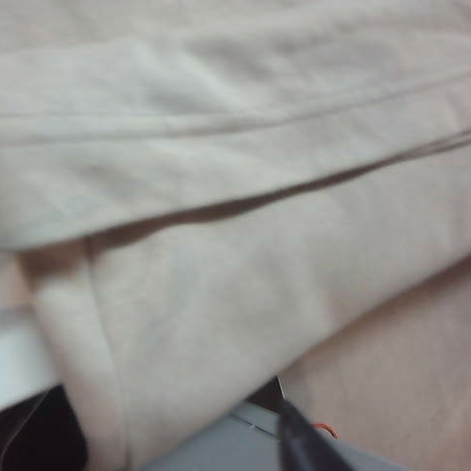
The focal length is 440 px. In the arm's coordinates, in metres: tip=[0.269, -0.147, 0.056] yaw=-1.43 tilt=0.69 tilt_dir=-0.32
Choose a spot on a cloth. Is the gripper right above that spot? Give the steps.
Cloth: at (211, 188)
Spot straight below the gripper: (107, 393)
Error right in the image ≈ 0.030 m
Error up in the image ≈ 0.056 m
Image right, in the arm's axes = (cos(yaw), sin(yaw)) = (cos(-1.43), sin(-1.43)) = (0.140, -0.990)
Image up, in the arm's axes = (-sin(yaw), cos(yaw)) = (0.990, 0.140)
Move = error right · image right + error up · image up = 0.030 · (0.140, -0.990) + 0.056 · (0.990, 0.140) = (0.060, -0.022) m
New position = tip + move = (0.269, -0.147) + (0.060, -0.022) = (0.329, -0.169) m
Length of the move = √(0.060² + (-0.022)²) = 0.064 m
Lined up (within 0.02 m)? 0.064 ≥ 0.02, so no
